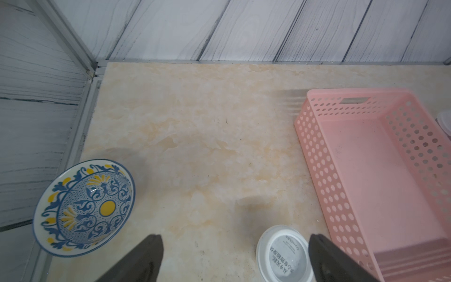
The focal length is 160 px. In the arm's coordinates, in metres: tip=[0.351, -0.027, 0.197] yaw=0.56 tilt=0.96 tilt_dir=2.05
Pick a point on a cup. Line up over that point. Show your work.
Cup: at (284, 253)
Spot straight below the gripper: (218, 237)
Error right in the image ≈ 0.082 m
Error up in the image ≈ -0.018 m
Image right, in the arm's axes = (cos(yaw), sin(yaw)) = (cos(0.56), sin(0.56)) = (0.847, 0.531)
Image up, in the arm's axes = (-sin(yaw), cos(yaw)) = (-0.531, 0.847)
Move = error right × image right + error up × image up = 0.082 × (0.847, 0.531) + (-0.018) × (-0.531, 0.847) = (0.079, 0.028) m
Goal = tip + move = (0.351, -0.027) + (0.079, 0.028) = (0.430, 0.001) m
Length of the move = √(0.079² + 0.028²) = 0.084 m
Lined up before the move (within 0.02 m)? 0.084 ≥ 0.02, so no
